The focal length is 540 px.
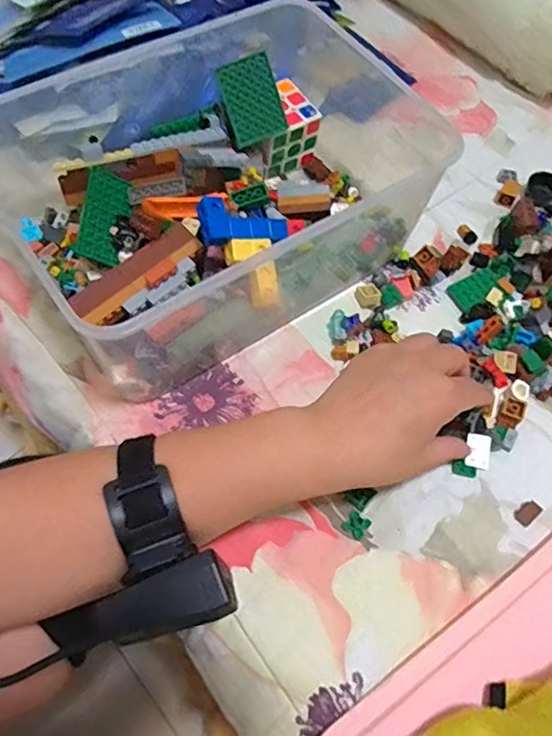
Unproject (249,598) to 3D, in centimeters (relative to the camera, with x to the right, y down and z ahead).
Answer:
(-1.7, 15.0, 35.5)

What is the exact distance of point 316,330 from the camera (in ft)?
1.474

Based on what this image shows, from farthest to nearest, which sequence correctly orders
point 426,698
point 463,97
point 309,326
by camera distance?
1. point 463,97
2. point 309,326
3. point 426,698

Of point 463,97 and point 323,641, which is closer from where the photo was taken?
point 323,641

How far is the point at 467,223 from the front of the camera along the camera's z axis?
0.523 metres

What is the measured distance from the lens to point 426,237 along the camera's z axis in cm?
51.5

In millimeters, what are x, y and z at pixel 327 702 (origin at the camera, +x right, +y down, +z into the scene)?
(31, 202, 329)

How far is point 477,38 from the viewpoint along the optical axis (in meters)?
0.595

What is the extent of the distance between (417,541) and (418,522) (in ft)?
0.043

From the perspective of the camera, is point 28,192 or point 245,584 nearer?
point 245,584

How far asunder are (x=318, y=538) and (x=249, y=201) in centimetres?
27.3

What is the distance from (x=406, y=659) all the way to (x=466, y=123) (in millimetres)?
515

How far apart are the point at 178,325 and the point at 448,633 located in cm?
28.0

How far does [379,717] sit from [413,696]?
2.5 cm

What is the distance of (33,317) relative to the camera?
43.8 cm

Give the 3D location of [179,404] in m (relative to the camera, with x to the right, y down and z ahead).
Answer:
(-0.073, 0.027, 0.411)

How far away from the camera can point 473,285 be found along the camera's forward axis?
0.483 metres

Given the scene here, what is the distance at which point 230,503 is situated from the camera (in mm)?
308

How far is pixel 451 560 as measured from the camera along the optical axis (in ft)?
1.207

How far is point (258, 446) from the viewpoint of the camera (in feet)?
1.029

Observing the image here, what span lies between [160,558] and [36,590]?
0.216 feet

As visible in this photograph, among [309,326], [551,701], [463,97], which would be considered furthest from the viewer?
[463,97]

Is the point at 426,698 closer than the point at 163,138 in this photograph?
Yes
